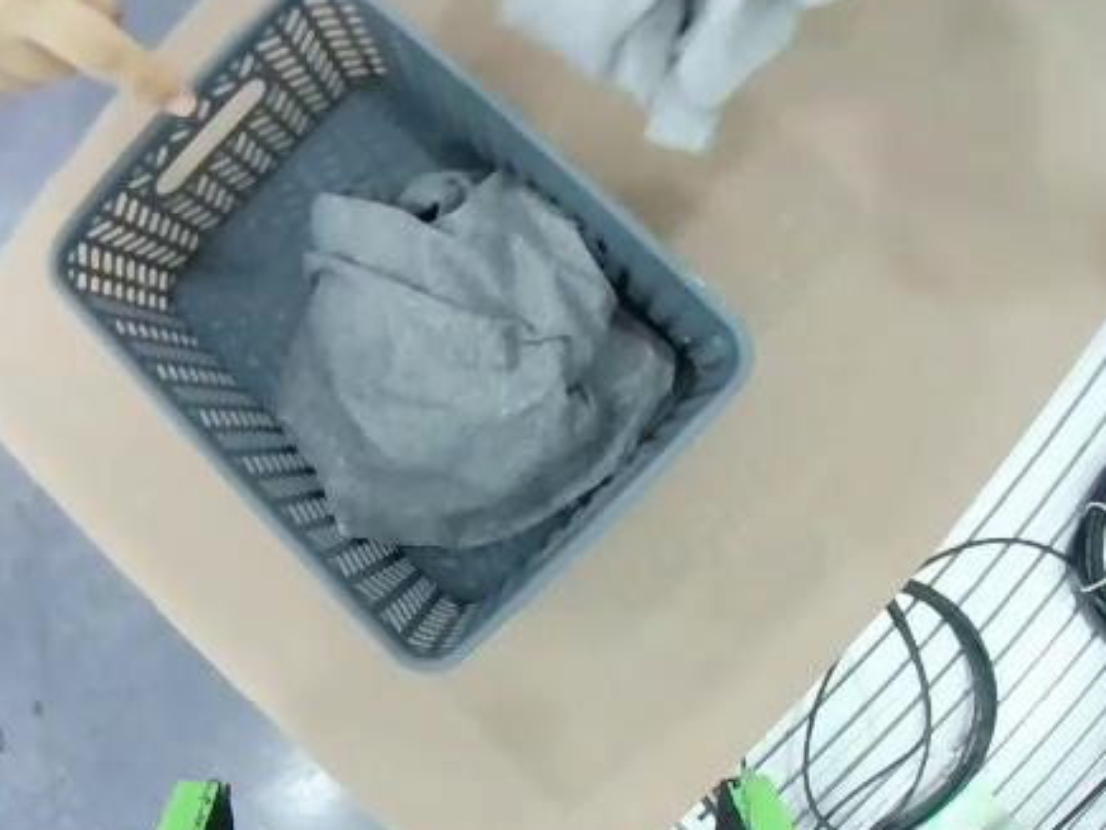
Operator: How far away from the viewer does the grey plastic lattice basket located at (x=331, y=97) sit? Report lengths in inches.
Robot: 20.6
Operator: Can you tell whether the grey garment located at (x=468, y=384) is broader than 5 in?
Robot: yes
